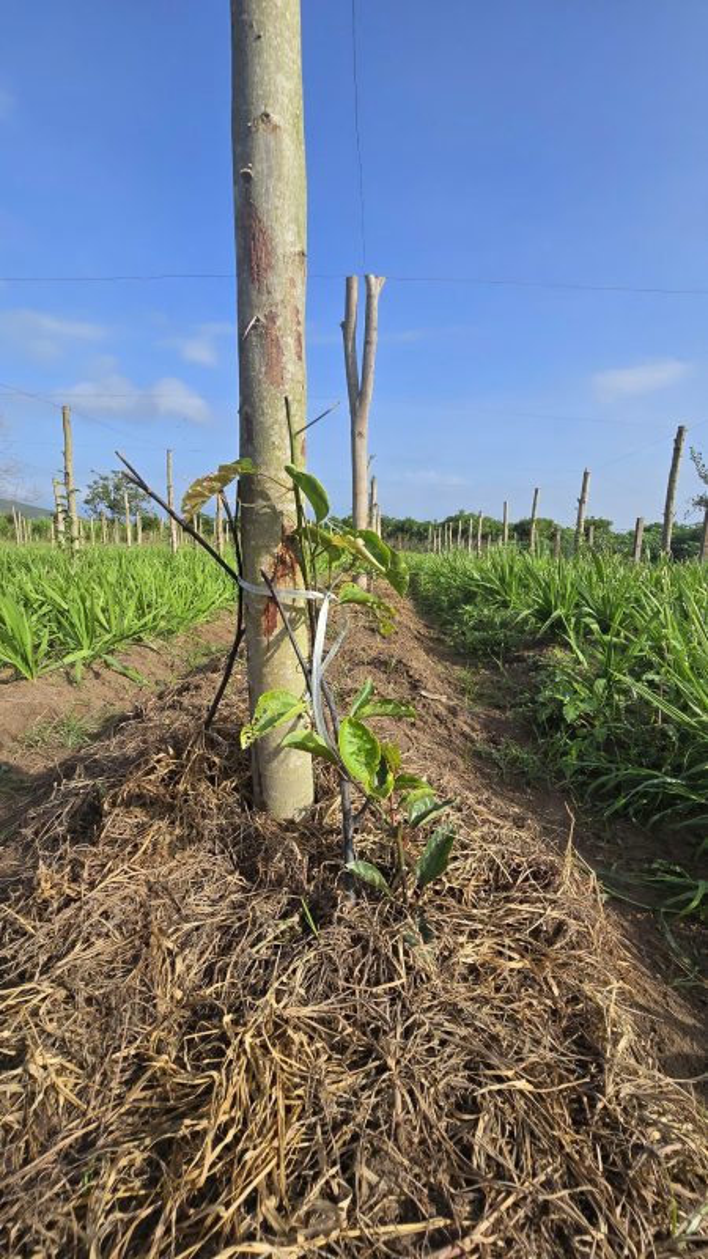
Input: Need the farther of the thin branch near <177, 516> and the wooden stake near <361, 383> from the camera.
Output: the wooden stake
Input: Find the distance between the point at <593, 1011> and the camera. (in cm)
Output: ~144.6 centimetres
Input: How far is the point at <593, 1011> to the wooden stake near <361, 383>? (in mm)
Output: ~4124 millimetres
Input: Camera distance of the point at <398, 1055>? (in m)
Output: ~1.367 metres
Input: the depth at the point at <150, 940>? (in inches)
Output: ~58.6 inches
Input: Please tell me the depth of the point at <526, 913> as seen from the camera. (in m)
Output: ~1.547 metres
